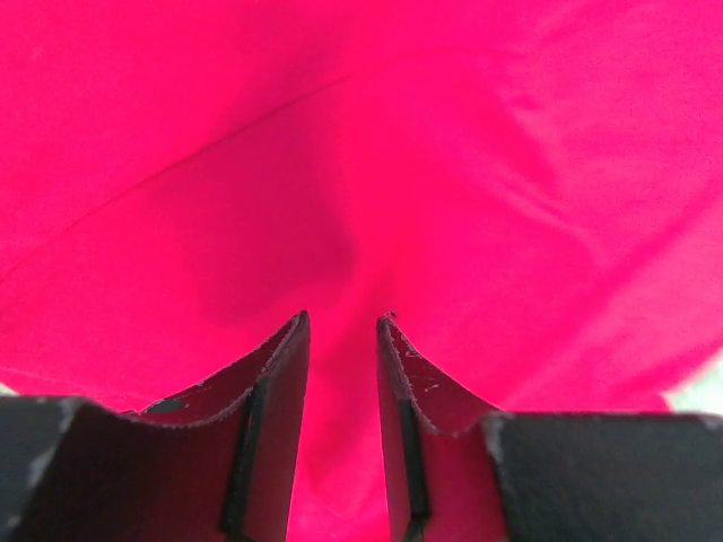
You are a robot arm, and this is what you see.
(1) Quick one: depth of the surface at 487,343? A rough figure will do.
Solution: 22 centimeters
(2) What's the depth to the surface at 479,245? A rough figure will do.
Solution: 19 centimeters
(3) Any idea how far the surface at 479,245 is from the surface at 89,248? A rough figure will do.
Solution: 15 centimeters
(4) In this photo, does the surface at 403,291 lie less than 12 centimeters from the point the shot was taken from?
Solution: no
(5) How far do you reckon the surface at 487,343 is from the surface at 234,27? A rough figure will do.
Solution: 17 centimeters
(6) What's the z-distance of the surface at 89,248 from the camera? A rough figure will do.
Solution: 15 centimeters
(7) Order the surface at 234,27 and the surface at 444,401 by distance to the camera: which is closest?
Solution: the surface at 444,401
